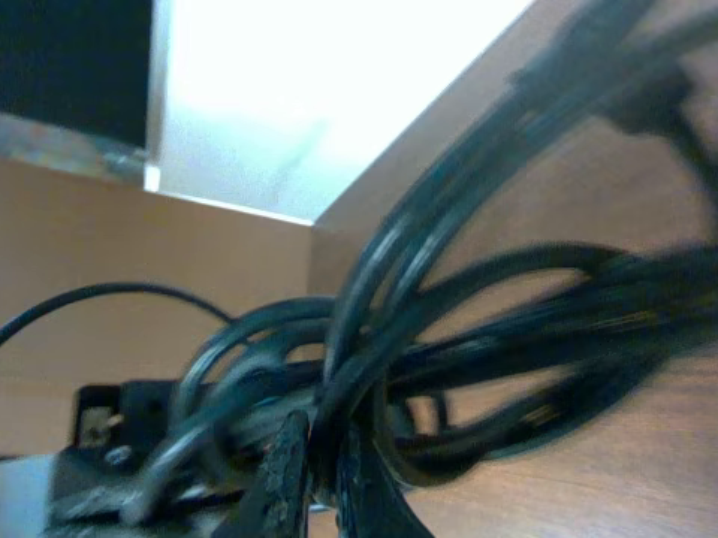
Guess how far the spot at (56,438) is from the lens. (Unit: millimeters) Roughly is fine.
Around 803 mm.
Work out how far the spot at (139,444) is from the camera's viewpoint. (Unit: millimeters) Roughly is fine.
Depth: 192 mm.
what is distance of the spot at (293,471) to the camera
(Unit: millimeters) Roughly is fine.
Estimated at 69 mm.
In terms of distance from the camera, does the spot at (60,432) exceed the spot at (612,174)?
yes
